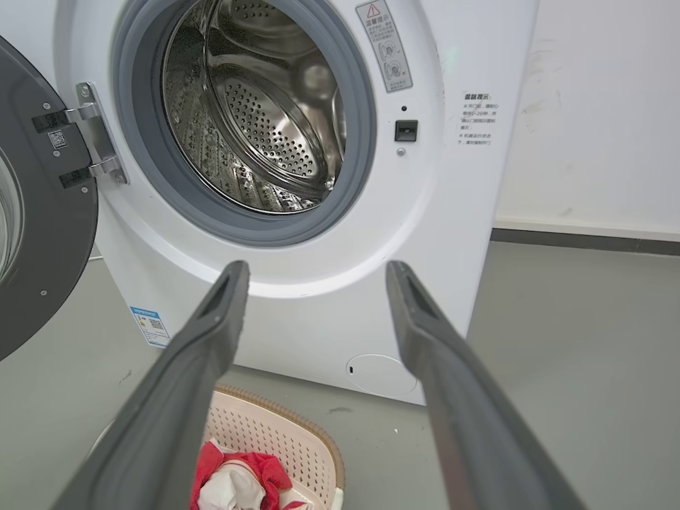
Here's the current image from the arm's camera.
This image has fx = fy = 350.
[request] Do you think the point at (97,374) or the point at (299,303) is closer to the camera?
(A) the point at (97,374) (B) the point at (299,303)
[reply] (B) the point at (299,303)
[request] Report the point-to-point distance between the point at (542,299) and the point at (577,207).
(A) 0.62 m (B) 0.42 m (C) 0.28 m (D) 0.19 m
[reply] (C) 0.28 m
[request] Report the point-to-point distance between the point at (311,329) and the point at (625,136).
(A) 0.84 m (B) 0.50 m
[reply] (A) 0.84 m
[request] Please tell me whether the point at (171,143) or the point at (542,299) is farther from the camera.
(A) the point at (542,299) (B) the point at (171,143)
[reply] (A) the point at (542,299)
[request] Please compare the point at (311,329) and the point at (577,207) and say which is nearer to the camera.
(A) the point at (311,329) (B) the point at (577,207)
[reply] (A) the point at (311,329)
